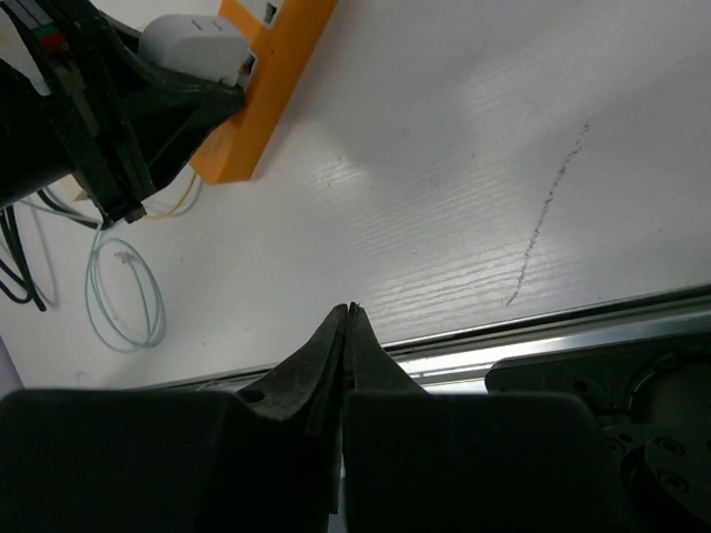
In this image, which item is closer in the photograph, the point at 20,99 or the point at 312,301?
the point at 20,99

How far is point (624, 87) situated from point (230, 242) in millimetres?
277

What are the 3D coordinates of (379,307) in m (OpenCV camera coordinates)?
(0.010, 0.028, 0.286)

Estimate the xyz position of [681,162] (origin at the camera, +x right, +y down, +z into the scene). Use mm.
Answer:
(134, -43, 182)

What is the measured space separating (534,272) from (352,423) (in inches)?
8.44

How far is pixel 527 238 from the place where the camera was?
224mm

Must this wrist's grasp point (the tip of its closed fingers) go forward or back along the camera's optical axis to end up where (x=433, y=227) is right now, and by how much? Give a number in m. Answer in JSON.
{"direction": "forward", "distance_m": 0.101}

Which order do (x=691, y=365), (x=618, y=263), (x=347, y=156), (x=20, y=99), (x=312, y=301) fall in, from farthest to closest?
1. (x=312, y=301)
2. (x=347, y=156)
3. (x=618, y=263)
4. (x=691, y=365)
5. (x=20, y=99)

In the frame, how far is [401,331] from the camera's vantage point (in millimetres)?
282

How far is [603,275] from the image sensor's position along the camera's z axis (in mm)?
210

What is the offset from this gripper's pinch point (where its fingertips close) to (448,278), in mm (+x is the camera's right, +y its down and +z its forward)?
(54, -10, 105)

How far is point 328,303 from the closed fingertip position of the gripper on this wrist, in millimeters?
161

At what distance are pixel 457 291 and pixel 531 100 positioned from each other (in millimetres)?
108

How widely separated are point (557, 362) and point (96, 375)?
558 millimetres

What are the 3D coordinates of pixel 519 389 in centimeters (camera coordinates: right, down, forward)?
(8.5, 6.8, 23.8)

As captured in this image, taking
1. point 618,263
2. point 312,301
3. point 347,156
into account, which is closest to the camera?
point 618,263

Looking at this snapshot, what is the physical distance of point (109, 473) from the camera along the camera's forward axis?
3.0cm

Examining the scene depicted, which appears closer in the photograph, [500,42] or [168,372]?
[500,42]

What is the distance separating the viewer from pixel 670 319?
0.196m

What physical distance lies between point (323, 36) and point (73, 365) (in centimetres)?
56.3

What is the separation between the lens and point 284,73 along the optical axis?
258 mm

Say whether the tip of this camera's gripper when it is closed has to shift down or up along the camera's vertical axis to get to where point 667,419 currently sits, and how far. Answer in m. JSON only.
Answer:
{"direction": "down", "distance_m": 0.036}

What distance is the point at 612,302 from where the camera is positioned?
0.211m

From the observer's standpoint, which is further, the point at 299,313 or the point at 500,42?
the point at 299,313

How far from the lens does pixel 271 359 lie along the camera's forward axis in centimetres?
35.8

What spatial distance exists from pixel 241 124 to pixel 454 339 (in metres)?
0.184

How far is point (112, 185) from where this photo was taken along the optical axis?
0.192m
